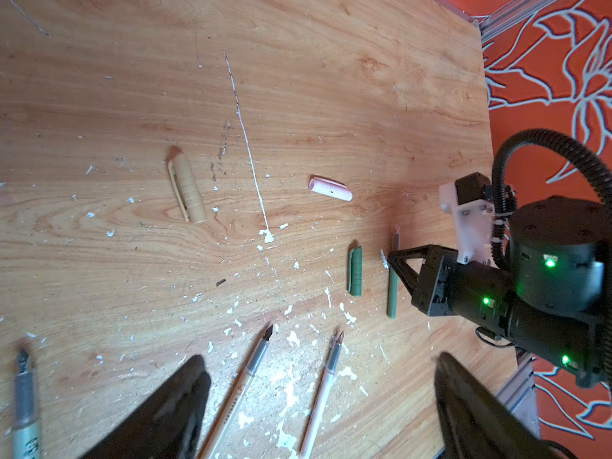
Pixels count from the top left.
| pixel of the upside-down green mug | Not in the image. |
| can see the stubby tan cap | Y. |
